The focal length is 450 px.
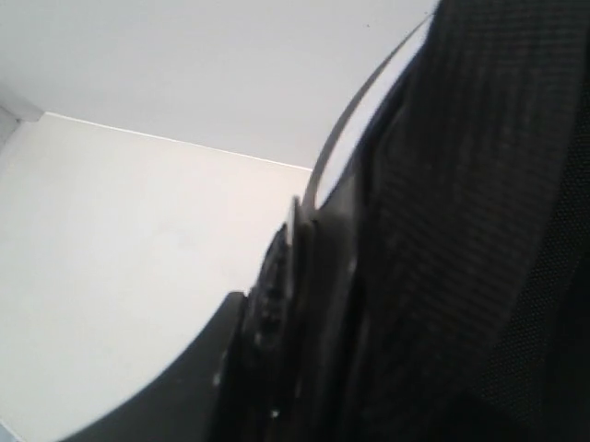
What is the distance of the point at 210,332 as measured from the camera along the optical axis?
0.093 m

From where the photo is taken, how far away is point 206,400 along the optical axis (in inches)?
2.75

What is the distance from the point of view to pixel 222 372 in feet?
0.257
